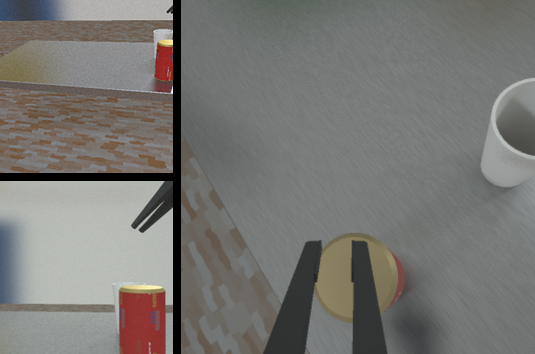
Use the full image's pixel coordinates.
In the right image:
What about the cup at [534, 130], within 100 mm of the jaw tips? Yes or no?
No.
